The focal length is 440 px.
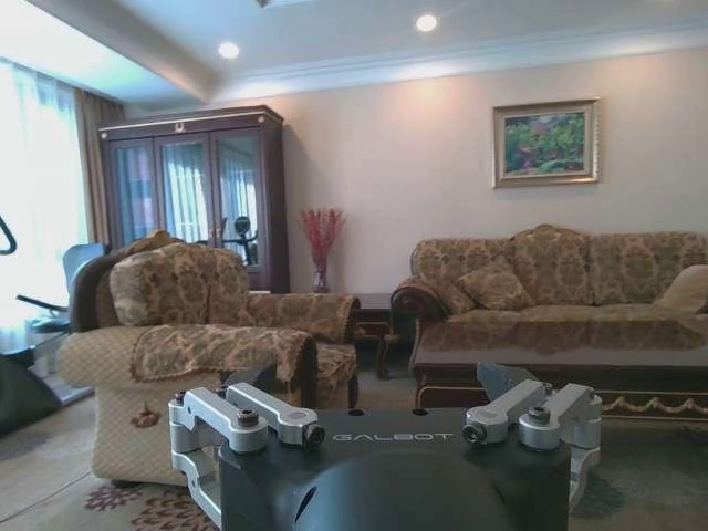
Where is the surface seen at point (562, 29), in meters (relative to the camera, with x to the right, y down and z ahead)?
(1.550, -1.813, 3.219)

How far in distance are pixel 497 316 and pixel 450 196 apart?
4.079 ft

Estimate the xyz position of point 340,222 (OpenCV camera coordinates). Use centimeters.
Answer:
(-12.5, -41.5, 370.2)

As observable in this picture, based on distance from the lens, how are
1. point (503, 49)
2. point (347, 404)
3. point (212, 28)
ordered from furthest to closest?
1. point (503, 49)
2. point (212, 28)
3. point (347, 404)

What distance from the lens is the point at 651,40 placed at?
3.182 metres

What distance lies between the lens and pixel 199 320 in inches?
75.18

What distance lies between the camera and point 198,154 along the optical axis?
3.537 metres

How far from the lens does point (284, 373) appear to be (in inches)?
54.36

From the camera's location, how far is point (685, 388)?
4.814ft

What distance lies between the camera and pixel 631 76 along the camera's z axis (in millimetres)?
3223

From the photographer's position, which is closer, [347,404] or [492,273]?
[347,404]

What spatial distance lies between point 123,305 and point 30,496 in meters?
0.861

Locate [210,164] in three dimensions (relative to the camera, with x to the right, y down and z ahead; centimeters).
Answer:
(-115.5, -86.2, 348.2)

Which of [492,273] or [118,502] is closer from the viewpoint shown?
[118,502]

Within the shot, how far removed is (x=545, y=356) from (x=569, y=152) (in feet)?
7.586

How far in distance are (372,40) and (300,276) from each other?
197.5 cm

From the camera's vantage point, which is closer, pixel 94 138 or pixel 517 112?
pixel 517 112

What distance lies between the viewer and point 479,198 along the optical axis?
11.497 ft

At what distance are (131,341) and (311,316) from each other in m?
0.959

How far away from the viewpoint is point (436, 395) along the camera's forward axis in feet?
5.392

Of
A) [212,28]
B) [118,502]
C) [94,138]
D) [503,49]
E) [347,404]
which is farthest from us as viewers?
[94,138]

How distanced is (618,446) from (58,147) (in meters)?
4.300

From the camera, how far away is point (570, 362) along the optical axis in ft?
5.028
